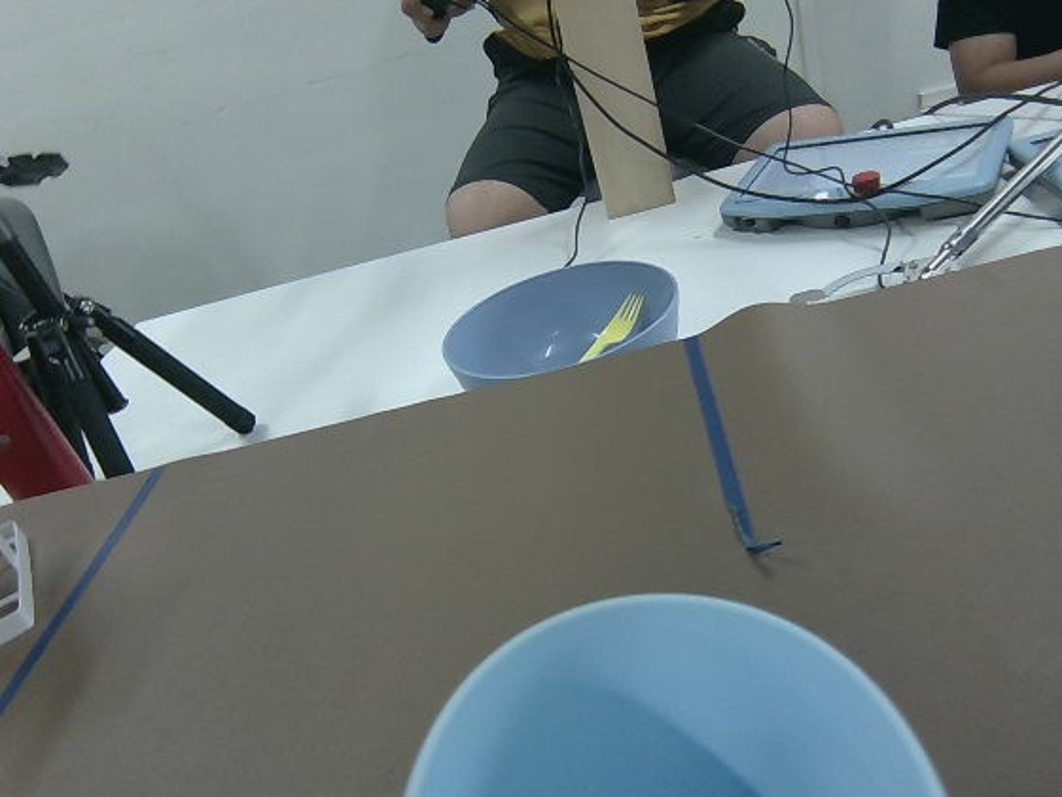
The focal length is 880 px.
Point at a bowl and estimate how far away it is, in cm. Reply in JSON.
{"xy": [532, 328], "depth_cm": 77.4}
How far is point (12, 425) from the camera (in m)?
0.74
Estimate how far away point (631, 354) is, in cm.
60.5
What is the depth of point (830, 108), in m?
1.25
